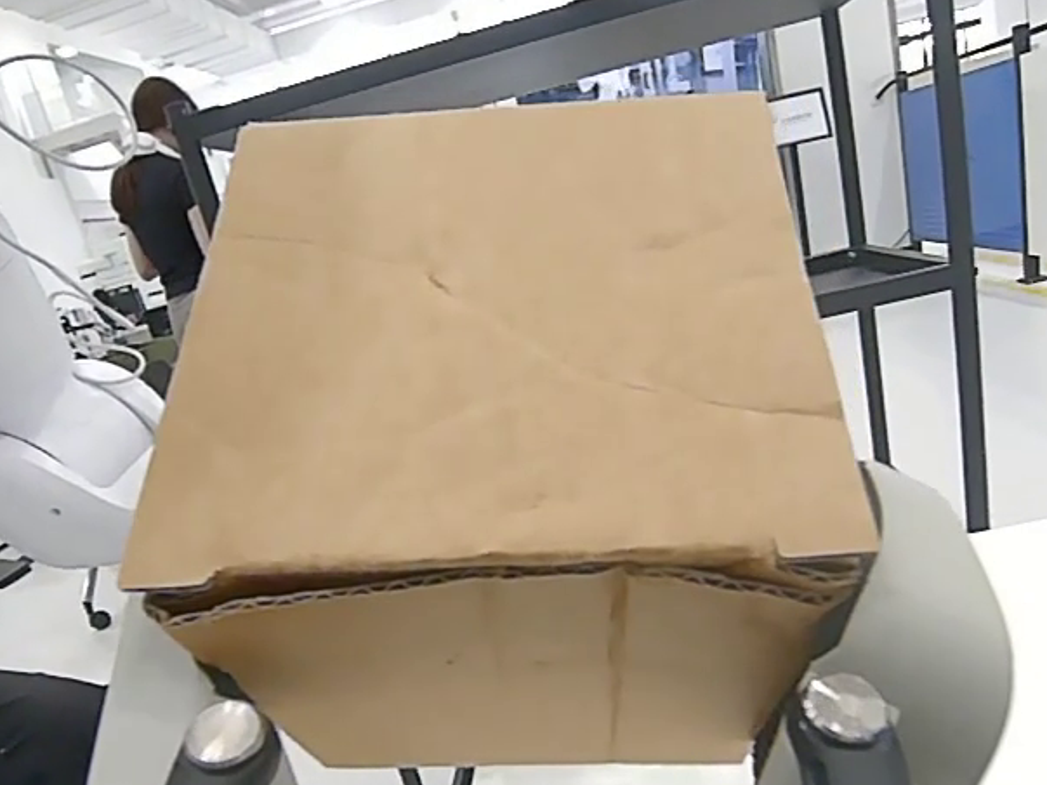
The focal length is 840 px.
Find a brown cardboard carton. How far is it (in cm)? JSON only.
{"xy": [502, 468], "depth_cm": 9.3}
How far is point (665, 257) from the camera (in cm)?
10.6
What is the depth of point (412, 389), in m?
0.099
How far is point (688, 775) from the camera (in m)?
0.452
